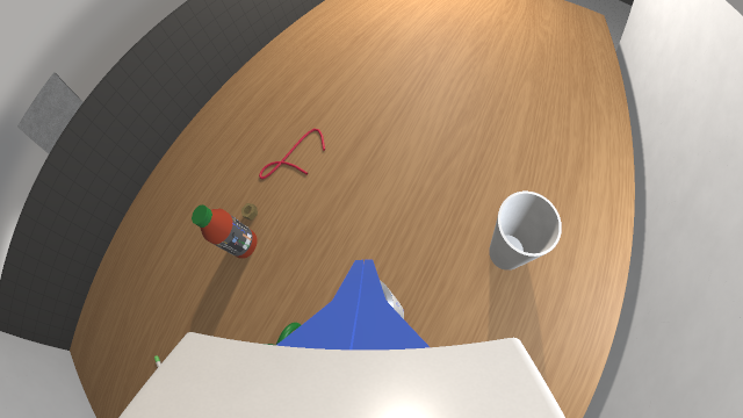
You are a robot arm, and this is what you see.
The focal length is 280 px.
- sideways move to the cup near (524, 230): right 0.203 meters
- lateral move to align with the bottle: left 0.210 meters
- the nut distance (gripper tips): 0.374 meters
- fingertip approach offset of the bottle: 0.187 meters
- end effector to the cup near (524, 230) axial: 0.168 meters
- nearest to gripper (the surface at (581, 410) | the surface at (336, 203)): the surface at (336, 203)
